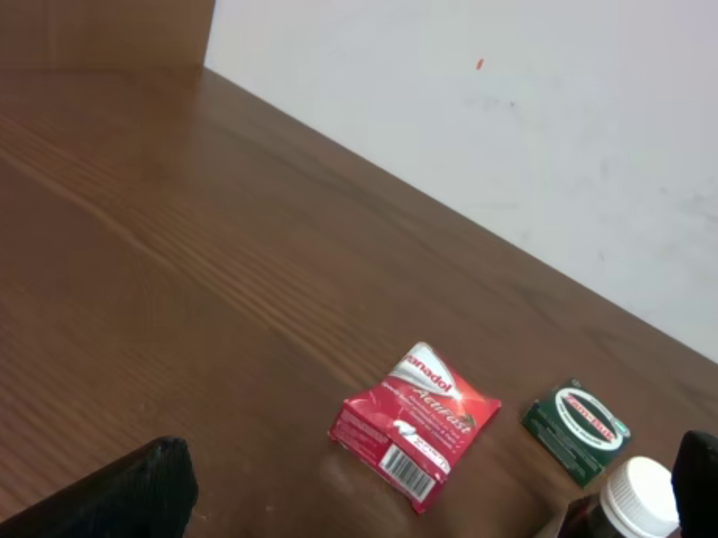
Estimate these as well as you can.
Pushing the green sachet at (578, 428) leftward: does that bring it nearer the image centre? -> yes
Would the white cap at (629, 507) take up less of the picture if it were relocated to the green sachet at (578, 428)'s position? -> yes
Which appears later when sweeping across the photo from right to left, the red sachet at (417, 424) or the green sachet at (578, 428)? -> the red sachet
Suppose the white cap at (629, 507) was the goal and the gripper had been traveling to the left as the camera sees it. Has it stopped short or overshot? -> overshot
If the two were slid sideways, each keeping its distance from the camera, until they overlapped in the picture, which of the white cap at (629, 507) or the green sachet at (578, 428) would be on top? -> the white cap
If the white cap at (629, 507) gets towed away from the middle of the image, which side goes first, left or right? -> right
